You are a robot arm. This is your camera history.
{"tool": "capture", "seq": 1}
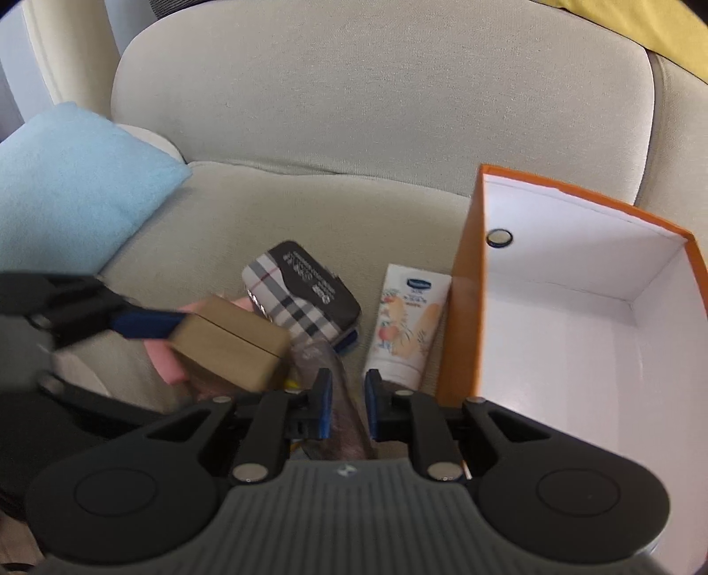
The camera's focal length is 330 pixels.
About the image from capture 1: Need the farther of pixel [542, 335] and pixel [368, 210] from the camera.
pixel [368, 210]
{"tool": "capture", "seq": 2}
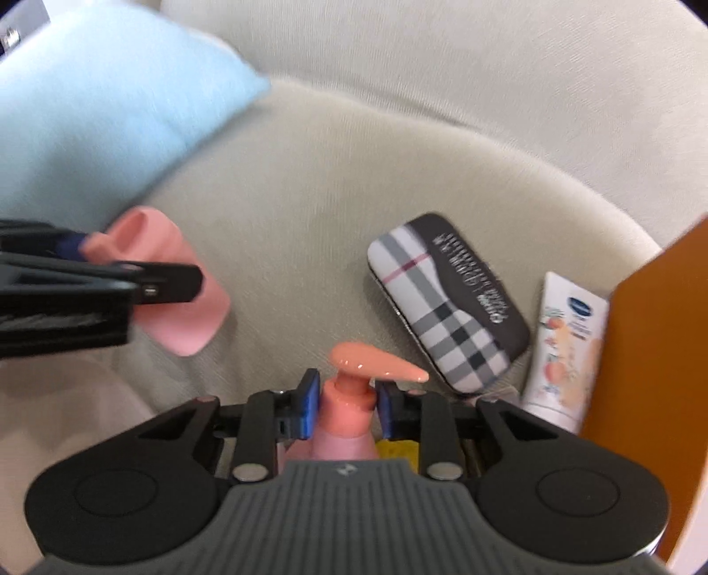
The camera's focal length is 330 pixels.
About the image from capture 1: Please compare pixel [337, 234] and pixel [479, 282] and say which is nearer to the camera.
pixel [479, 282]
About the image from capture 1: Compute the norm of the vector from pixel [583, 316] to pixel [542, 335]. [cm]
5.2
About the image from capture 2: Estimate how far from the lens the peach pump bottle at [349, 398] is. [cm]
11.7
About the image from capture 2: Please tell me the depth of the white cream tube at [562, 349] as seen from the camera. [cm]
17.4
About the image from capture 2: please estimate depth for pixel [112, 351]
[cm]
20.8
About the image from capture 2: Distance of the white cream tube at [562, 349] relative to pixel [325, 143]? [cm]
25.6
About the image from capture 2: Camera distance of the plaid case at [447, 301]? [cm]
17.7
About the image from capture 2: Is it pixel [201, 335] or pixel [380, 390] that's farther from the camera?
pixel [201, 335]
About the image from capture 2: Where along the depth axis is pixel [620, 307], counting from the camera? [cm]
17.9
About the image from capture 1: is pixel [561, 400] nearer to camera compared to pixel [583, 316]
Yes.
